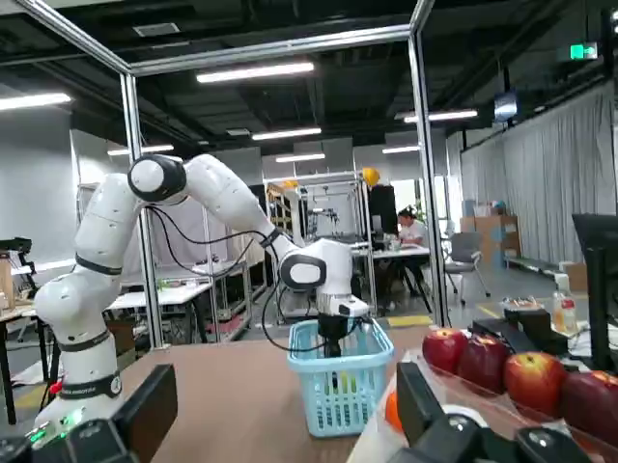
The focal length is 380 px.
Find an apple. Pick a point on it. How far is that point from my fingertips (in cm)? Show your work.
Where the fingertips would meet: at (289, 364), depth ≈ 15.6 cm
Apple: at (535, 375), depth ≈ 46.2 cm
Ahead = object depth − fingertip depth = 46.2 − 15.6 = 30.6 cm
Right of the fingertips ≈ 28.9 cm
Down from the fingertips ≈ 12.3 cm
Straight-line distance = √(ahead² + right² + down²) = √(30.6² + 28.9² + 12.3²) = 43.9 cm
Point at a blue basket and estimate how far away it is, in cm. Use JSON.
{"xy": [344, 386], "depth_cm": 75.2}
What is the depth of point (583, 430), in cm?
41.5
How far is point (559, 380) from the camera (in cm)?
45.0
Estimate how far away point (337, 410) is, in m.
0.76
